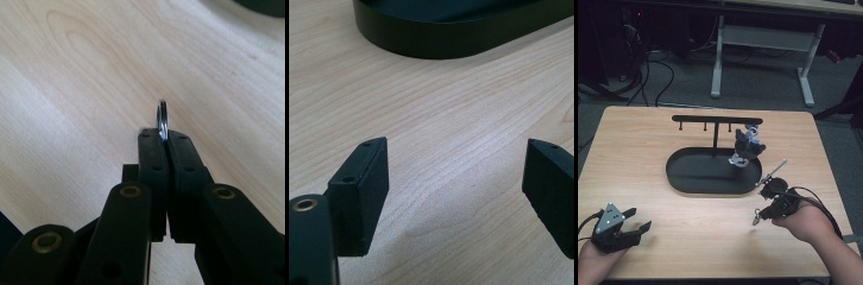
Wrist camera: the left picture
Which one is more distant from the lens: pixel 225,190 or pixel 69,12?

My answer is pixel 69,12.

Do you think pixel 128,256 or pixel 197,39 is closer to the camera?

Looks like pixel 128,256.

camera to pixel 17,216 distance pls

Depth: 202 millimeters.

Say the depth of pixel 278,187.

Roughly 179 millimeters.

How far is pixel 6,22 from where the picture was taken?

Depth: 193 millimeters.

